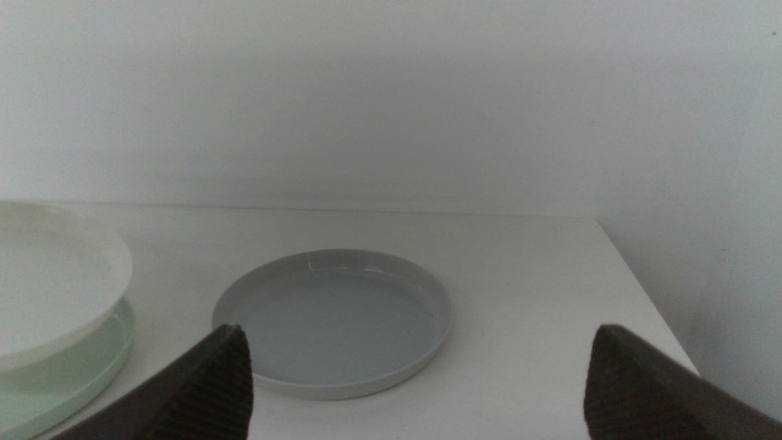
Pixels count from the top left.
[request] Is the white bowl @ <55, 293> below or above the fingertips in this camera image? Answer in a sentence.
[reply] The white bowl @ <55, 293> appears above the fingertips in the camera image.
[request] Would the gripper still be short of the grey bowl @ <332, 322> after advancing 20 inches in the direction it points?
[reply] no
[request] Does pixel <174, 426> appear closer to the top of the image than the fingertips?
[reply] No.
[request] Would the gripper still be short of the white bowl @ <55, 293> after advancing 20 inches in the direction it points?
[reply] no
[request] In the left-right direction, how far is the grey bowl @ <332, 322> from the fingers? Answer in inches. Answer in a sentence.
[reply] That's 2.1 inches to the left.
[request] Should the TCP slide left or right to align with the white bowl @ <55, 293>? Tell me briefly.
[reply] From what I can see, left.
